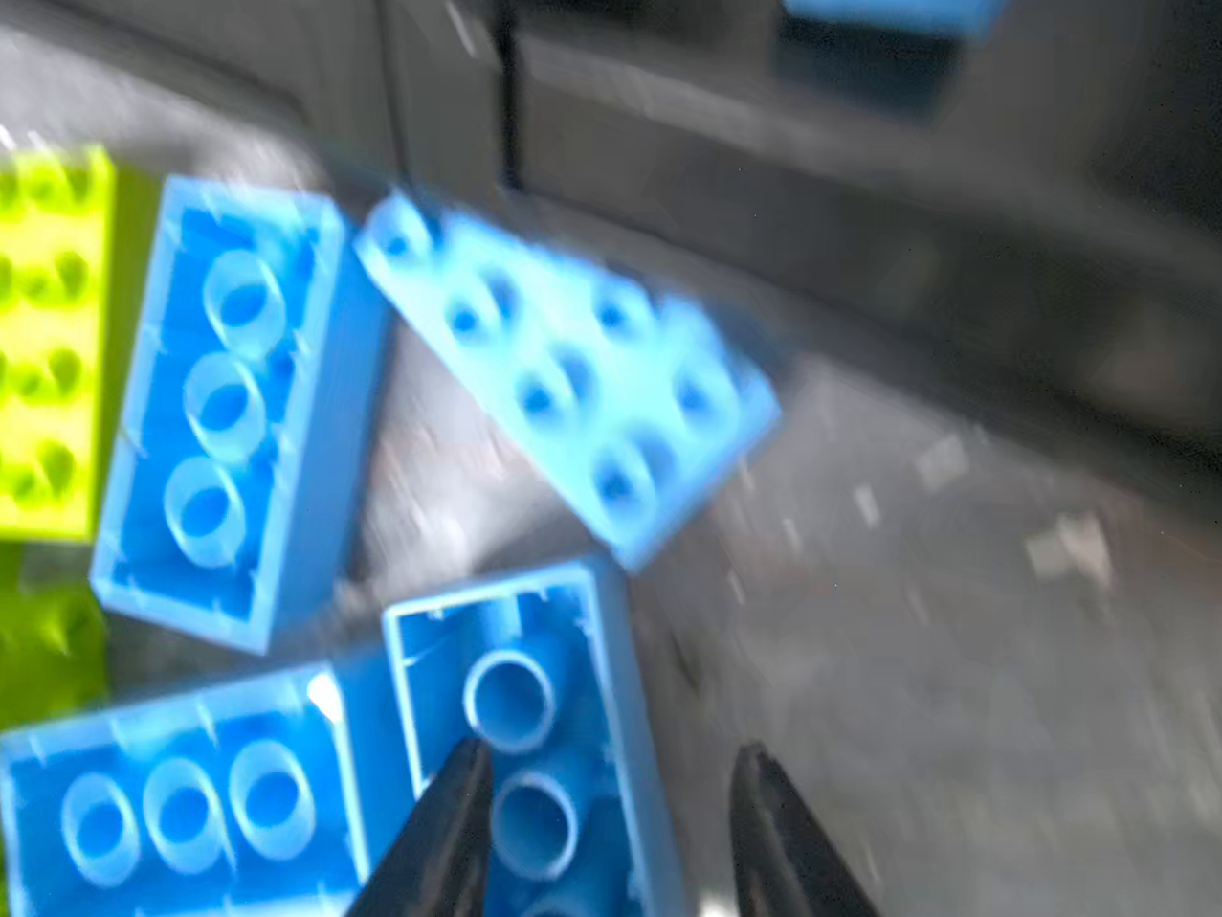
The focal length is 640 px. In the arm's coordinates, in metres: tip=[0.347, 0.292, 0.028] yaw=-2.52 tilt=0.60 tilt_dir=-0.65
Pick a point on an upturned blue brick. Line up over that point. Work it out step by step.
Upturned blue brick: pixel (533, 703)
Where the gripper would land: (608, 770)
Gap right in the image ≈ -0.010 m
Gap up in the image ≈ 0.010 m
Image right, in the arm's axes = (cos(yaw), sin(yaw)) = (cos(-2.52), sin(-2.52)) = (-0.813, -0.582)
Image up, in the arm's axes = (-sin(yaw), cos(yaw)) = (0.582, -0.813)
Move = gap right · image right + gap up · image up = -0.010 · (-0.813, -0.582) + 0.010 · (0.582, -0.813) = (0.014, -0.002) m
Target = tip + move = (0.347, 0.292) + (0.014, -0.002) = (0.361, 0.290) m
Distance to move = √(0.014² + (-0.002)²) = 0.014 m
Lined up before the move (within 0.02 m)? 0.014 < 0.02, so yes
